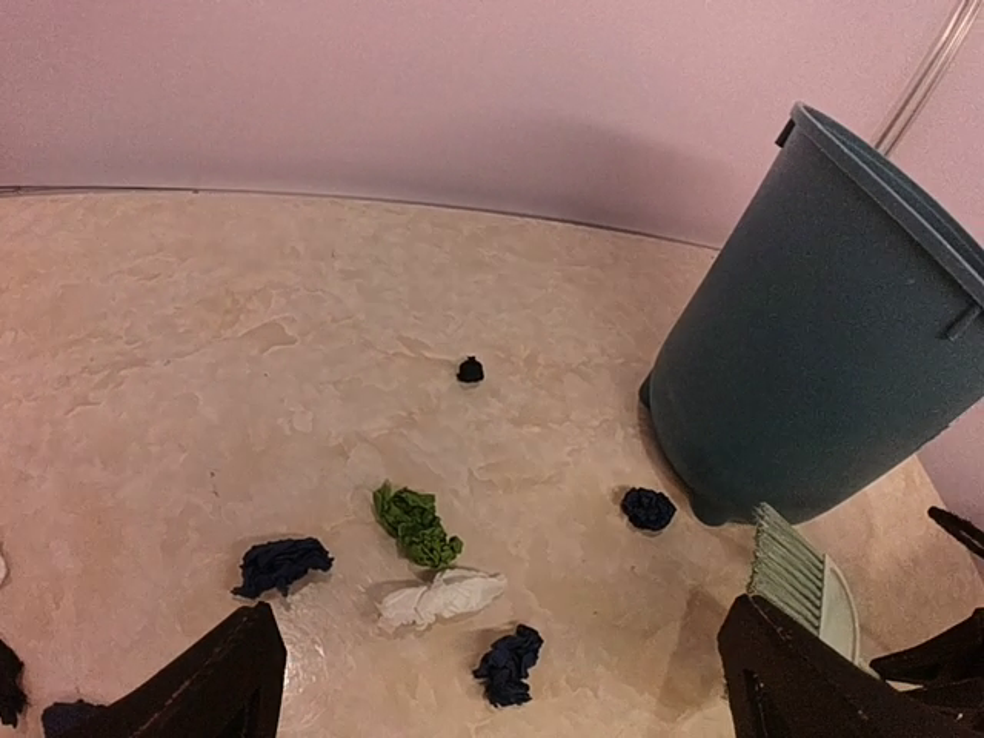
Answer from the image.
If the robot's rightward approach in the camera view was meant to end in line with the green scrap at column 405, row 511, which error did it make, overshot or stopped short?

overshot

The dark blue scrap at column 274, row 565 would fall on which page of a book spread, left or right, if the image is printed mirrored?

right

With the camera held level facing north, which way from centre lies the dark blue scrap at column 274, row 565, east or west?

west

